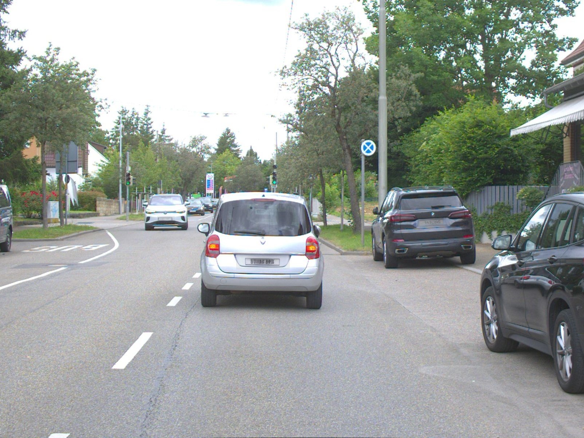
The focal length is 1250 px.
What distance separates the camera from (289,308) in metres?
16.5

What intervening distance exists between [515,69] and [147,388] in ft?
123

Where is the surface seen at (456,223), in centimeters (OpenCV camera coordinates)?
(345, 9, 2627)

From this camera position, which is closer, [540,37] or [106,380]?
[106,380]

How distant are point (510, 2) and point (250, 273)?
32082 mm

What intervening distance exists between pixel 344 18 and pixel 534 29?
8.28 metres

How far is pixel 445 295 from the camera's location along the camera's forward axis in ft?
63.8

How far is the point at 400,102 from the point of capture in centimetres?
4211

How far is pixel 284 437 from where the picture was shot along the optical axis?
25.9 feet

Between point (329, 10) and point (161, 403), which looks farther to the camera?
point (329, 10)

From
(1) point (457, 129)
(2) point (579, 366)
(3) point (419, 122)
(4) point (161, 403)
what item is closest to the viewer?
(4) point (161, 403)

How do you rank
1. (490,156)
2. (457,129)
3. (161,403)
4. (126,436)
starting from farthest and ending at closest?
(457,129) → (490,156) → (161,403) → (126,436)

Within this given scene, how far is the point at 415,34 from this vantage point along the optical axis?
45.6 meters

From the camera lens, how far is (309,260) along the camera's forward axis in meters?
16.1

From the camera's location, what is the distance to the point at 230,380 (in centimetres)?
1020

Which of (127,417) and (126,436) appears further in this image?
(127,417)

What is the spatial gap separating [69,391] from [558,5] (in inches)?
1621

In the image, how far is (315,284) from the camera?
1607 cm

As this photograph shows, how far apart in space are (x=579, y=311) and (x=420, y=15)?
126ft

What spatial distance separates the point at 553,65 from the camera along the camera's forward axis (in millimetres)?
45829

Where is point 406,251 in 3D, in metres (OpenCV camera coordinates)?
(2.43, 0.69, 26.44)

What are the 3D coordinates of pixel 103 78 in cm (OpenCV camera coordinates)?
(-801, -593, 5325)

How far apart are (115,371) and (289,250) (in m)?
5.72
